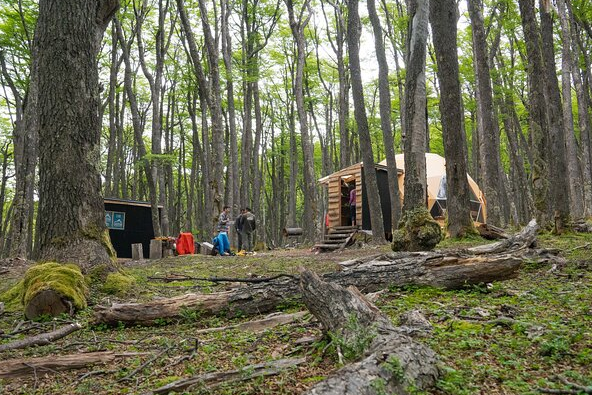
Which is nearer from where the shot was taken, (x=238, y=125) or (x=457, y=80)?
(x=457, y=80)

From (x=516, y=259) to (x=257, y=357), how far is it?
10.4 feet

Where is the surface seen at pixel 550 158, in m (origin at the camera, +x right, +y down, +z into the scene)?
(5.50, -0.84, 10.13)

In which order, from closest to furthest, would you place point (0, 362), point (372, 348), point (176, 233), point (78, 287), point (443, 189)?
point (372, 348) < point (0, 362) < point (78, 287) < point (443, 189) < point (176, 233)

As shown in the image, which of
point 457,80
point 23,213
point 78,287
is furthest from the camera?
point 23,213

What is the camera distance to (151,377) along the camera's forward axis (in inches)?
119

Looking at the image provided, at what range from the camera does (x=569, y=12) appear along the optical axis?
19.4 meters

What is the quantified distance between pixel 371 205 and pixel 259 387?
36.0ft

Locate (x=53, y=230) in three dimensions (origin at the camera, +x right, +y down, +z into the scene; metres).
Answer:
(-2.96, 0.40, 5.61)

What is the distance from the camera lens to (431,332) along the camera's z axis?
3412 millimetres

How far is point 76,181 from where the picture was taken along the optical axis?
18.9ft

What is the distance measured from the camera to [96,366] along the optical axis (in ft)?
10.9

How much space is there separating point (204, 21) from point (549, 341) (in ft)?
46.4

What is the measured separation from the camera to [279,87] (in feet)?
102

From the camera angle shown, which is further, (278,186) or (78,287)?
(278,186)

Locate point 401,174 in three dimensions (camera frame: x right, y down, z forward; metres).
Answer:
(4.26, -0.93, 18.82)

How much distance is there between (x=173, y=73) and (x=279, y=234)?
15.5 metres

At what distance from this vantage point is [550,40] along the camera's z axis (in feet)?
39.1

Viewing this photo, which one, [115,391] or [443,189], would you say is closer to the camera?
[115,391]

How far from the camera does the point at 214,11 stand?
2171 cm

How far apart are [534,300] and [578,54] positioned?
21980 millimetres

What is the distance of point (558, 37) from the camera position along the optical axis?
2327cm

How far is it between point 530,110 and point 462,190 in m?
2.74
